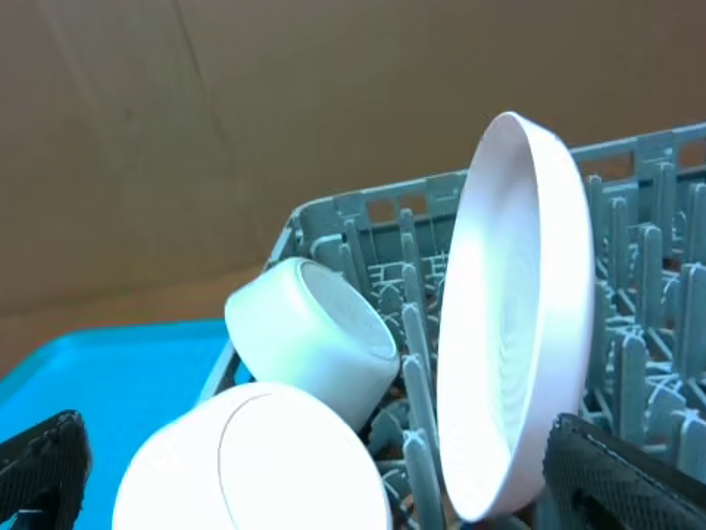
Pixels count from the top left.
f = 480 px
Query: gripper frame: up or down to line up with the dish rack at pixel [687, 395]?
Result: Down
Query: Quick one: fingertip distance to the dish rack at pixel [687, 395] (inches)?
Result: About 11.8 inches
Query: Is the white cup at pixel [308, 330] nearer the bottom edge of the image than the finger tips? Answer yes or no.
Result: No
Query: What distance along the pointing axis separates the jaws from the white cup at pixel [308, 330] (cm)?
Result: About 14.6 centimetres
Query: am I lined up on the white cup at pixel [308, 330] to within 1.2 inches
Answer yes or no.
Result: No
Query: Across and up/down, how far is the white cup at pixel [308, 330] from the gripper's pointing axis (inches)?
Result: 0.2 inches to the left and 2.7 inches down
